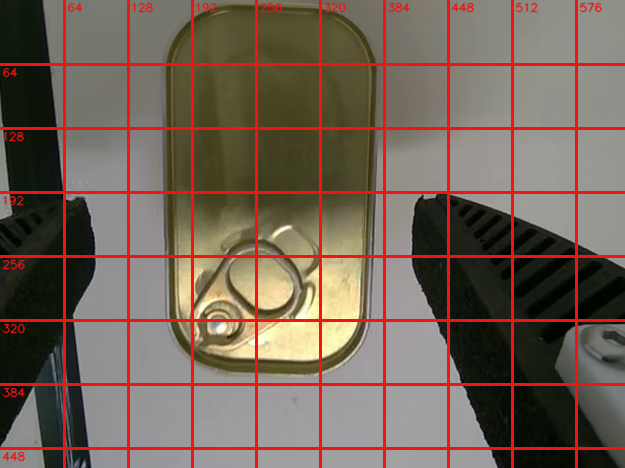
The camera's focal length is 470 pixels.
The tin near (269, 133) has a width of 56 millimeters.
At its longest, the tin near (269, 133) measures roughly 99 millimeters.
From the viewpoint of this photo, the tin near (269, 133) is 123 millimeters away.
